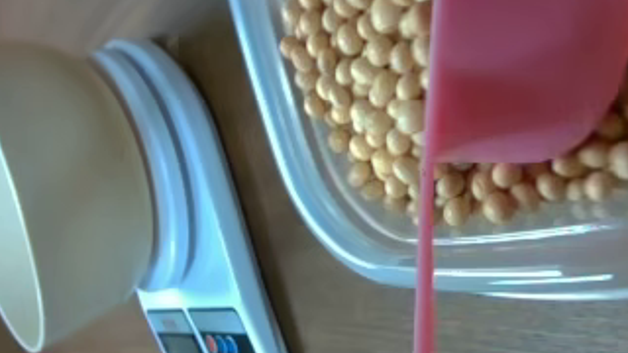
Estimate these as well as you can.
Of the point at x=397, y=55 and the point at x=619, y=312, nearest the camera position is the point at x=397, y=55.
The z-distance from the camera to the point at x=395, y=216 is 152 millimeters.
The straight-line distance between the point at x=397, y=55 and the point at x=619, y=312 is 104 millimeters.
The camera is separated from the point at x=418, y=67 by 139 millimeters.
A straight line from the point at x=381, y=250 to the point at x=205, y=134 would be 208 millimeters long.
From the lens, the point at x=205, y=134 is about 341 millimeters away.
